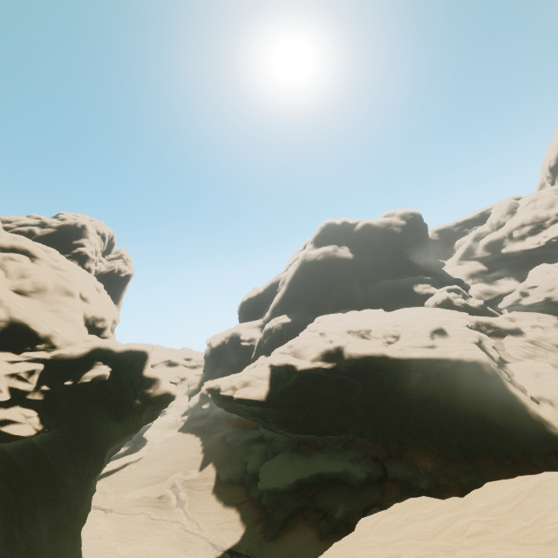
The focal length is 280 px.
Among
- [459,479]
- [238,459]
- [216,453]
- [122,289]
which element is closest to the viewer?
[459,479]

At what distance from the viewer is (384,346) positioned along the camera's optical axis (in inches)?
1252

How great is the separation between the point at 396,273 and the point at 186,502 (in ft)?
207

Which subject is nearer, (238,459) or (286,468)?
(286,468)

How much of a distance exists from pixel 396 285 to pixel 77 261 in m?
63.2

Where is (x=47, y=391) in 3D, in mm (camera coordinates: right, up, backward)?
(-15712, -7664, -18938)

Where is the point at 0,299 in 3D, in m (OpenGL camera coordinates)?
(-22.85, -1.68, -22.89)

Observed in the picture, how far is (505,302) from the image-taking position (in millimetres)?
58031

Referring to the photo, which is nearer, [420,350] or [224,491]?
[420,350]

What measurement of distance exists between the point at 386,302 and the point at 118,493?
186 feet

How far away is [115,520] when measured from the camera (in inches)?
1400

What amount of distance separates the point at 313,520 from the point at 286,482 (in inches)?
170

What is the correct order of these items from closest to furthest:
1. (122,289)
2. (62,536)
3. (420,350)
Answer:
(62,536), (420,350), (122,289)

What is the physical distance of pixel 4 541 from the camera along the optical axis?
51.3 ft

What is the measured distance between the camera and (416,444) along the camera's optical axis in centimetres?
2906

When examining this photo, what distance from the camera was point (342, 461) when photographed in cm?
3253

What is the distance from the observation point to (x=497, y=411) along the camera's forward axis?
23703 mm

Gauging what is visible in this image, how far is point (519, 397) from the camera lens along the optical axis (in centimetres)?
2439

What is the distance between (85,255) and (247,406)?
38970mm

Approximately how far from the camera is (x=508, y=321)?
40281 mm

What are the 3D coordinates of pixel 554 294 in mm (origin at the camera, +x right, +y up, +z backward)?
(48342, -2681, -49031)

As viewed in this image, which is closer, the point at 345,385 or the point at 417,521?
the point at 417,521

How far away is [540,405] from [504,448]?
20.1 feet
